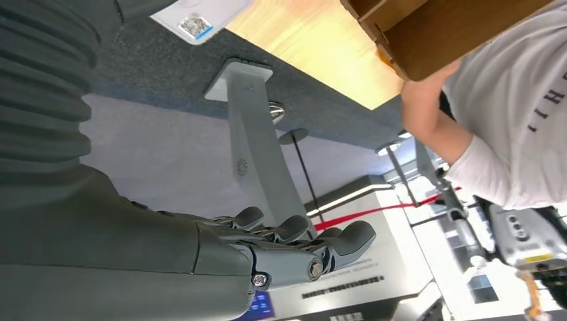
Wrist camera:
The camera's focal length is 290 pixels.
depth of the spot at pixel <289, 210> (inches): 57
